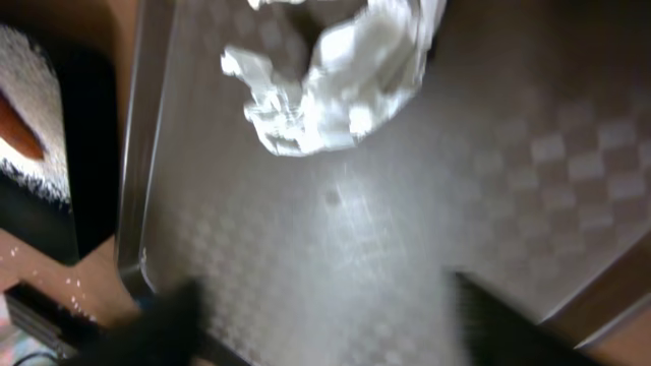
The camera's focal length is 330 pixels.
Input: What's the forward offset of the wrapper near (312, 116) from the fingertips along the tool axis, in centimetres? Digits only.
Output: 5.6
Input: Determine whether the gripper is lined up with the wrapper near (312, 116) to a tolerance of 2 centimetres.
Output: no
